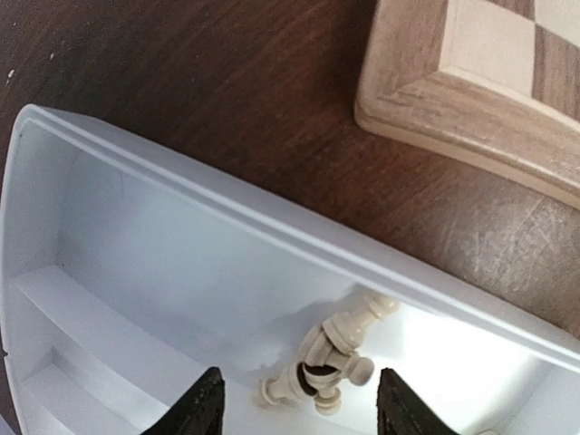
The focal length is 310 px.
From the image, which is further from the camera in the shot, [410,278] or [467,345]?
[467,345]

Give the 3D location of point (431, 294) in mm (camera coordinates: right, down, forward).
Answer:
(33, 17, 70)

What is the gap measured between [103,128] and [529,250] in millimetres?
180

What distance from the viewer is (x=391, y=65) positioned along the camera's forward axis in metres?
0.08

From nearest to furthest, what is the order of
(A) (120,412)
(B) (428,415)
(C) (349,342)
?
(B) (428,415) < (C) (349,342) < (A) (120,412)

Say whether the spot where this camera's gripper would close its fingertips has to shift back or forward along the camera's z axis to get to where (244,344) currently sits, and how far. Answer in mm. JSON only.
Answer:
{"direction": "forward", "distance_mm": 28}

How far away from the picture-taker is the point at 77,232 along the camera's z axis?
128mm

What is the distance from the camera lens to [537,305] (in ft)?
0.34

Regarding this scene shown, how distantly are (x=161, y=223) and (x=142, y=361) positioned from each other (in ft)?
0.20

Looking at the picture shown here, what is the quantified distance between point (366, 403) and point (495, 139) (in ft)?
0.38

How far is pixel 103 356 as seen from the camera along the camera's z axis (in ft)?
0.33

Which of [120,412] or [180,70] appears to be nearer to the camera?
[180,70]

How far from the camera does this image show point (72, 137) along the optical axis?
3.16 inches

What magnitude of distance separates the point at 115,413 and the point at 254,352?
0.12 metres

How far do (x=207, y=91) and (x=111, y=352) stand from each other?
11.6cm

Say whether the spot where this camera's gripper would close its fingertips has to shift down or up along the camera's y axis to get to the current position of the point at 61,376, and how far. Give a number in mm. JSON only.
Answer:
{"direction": "down", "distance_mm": 45}

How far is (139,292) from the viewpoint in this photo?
0.13 meters

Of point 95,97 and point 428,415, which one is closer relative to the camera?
point 428,415

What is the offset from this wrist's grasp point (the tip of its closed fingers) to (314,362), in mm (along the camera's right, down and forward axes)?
(4, -4, 11)

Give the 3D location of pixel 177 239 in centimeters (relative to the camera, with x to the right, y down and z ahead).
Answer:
(-5.0, 0.5, 11.9)

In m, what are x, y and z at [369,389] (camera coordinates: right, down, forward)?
(0.030, 0.069, 0.115)

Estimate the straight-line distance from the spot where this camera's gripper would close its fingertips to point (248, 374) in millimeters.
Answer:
39

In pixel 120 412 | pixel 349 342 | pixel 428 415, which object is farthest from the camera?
pixel 120 412

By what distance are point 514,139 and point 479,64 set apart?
2.5cm

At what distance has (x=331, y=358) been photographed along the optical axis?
0.342ft

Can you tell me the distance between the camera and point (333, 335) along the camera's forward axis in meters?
0.10

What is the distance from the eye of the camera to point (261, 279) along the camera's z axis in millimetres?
116
